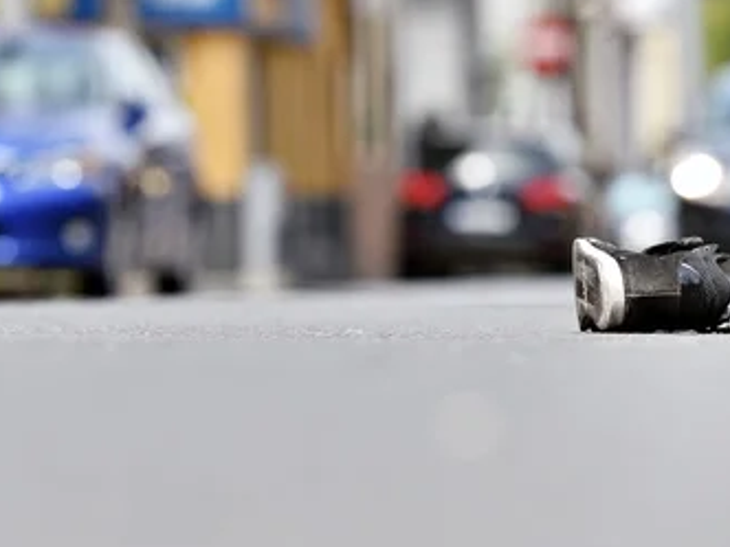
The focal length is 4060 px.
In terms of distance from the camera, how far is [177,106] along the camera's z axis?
961 inches

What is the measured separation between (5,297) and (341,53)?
97.0ft

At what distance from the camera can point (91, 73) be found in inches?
894

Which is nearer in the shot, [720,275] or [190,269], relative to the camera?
[720,275]

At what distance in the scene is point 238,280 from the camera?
3774 centimetres

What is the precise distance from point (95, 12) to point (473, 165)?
4.92 metres

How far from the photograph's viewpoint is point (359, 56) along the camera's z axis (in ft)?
174

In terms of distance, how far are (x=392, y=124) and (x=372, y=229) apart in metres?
5.07

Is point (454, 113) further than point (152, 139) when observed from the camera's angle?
Yes

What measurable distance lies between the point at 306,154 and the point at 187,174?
2521 cm

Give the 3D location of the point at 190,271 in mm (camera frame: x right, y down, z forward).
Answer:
(-1073, -13, 24908)

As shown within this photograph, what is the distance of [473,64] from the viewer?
62730mm

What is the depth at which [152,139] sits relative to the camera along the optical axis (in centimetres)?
2287

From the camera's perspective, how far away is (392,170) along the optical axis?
5475cm

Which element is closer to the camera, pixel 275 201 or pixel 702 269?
pixel 702 269

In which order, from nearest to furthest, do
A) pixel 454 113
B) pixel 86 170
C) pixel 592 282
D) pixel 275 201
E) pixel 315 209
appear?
1. pixel 592 282
2. pixel 86 170
3. pixel 275 201
4. pixel 315 209
5. pixel 454 113

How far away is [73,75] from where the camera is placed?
22685mm

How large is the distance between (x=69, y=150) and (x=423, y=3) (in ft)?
130

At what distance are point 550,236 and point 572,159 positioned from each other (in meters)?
2.18

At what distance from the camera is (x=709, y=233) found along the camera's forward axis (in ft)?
91.1

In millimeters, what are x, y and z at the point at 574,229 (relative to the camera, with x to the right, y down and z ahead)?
(2058, -431, 39852)

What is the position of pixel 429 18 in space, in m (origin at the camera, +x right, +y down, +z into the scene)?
(0.97, -3.82, 60.74)

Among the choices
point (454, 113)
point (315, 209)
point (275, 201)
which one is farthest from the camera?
point (454, 113)
